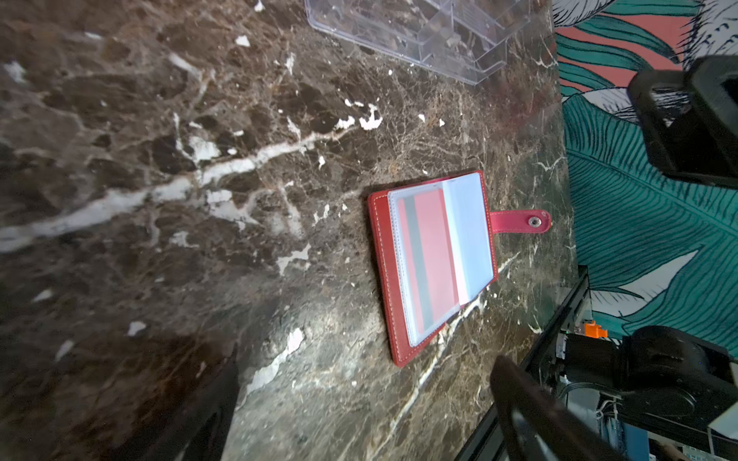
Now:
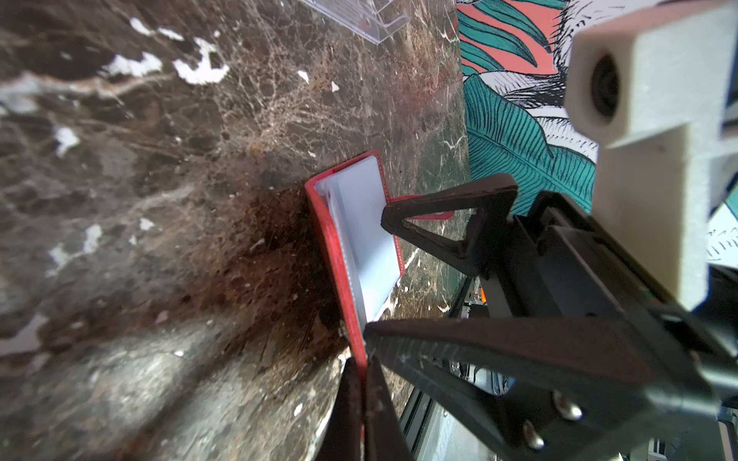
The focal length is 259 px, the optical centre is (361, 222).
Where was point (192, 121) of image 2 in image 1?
[365, 151]
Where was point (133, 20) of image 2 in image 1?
[345, 100]
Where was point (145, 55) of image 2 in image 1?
[349, 117]
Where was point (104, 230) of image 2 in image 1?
[330, 207]
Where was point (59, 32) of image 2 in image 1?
[322, 111]
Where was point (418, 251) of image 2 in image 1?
[507, 264]
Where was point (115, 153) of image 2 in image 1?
[336, 168]
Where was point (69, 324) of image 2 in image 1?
[316, 251]
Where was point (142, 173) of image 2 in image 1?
[344, 179]
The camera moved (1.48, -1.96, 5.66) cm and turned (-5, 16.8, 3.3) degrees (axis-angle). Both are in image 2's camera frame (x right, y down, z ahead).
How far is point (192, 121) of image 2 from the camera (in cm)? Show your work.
Same point in image 1: (365, 151)
Lens distortion: small
With the camera's turn undone = (365, 151) rotated by (5, -16.8, -3.3) degrees = (281, 124)
Parallax in x = 281 - 192 = 89 px
Pixels from centre = 281 - 361 = -80 px
Depth = (focal length × move right - pixels from centre × move ahead) / parallax = (259 × 1.48 - (-80) × 5.66) / 89 = (383.32 - (-452.8)) / 89 = 836.12 / 89 = 9.4 cm
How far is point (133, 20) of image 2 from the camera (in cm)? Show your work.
Same point in image 1: (345, 100)
Lens distortion: small, but non-square pixels can throw off triangulation
Estimated depth ≈ 8.1 cm
